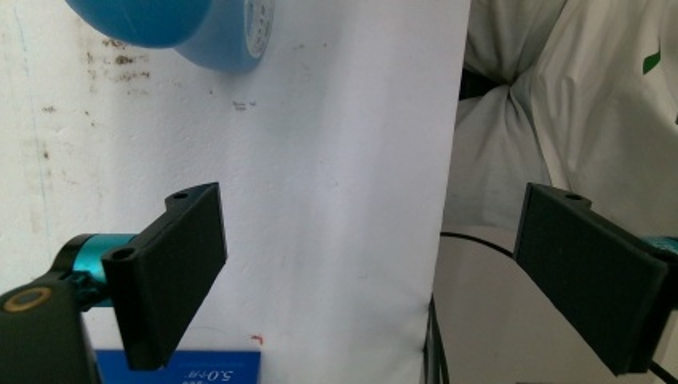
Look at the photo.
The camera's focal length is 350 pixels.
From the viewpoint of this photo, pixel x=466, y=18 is 25.3cm away.
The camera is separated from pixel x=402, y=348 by 30.4cm.
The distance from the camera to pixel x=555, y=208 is 8.8cm.
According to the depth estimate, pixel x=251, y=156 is 25.5cm from the camera.
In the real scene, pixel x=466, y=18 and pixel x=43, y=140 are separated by 31.0cm, point to point.
